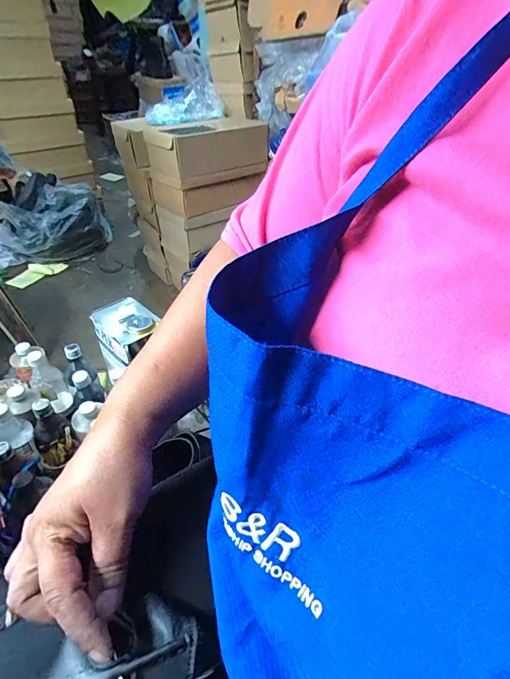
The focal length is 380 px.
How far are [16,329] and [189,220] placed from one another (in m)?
0.530

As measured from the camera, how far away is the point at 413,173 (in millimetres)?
164

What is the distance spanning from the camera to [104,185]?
2.111 meters

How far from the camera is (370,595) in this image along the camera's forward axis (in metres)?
0.144

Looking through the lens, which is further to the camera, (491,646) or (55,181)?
(55,181)

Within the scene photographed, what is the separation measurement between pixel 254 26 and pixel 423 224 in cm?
105.2

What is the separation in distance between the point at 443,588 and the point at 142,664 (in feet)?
0.585

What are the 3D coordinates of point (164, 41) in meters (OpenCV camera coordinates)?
(-0.497, -1.640, 2.082)

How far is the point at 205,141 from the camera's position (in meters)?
1.004

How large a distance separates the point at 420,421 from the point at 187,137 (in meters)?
1.017

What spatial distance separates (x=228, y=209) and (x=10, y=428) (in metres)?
0.786

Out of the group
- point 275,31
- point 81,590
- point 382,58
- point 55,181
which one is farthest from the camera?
point 55,181

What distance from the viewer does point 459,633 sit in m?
0.120

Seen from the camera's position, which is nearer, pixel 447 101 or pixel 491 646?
pixel 491 646

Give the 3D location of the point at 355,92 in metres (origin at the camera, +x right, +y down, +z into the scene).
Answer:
(0.052, -0.127, 0.195)

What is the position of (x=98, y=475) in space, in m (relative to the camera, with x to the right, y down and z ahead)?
(-0.097, 0.085, 0.235)

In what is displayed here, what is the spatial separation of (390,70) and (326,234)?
0.078 metres

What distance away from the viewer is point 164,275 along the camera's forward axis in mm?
1335

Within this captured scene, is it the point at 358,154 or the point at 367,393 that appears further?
the point at 358,154

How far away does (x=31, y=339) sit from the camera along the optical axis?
3.294ft

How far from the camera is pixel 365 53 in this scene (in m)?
0.191

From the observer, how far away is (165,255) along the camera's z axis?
1232 mm

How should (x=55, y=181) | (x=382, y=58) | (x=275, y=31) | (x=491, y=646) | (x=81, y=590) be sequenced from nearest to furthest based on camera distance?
1. (x=491, y=646)
2. (x=382, y=58)
3. (x=81, y=590)
4. (x=275, y=31)
5. (x=55, y=181)
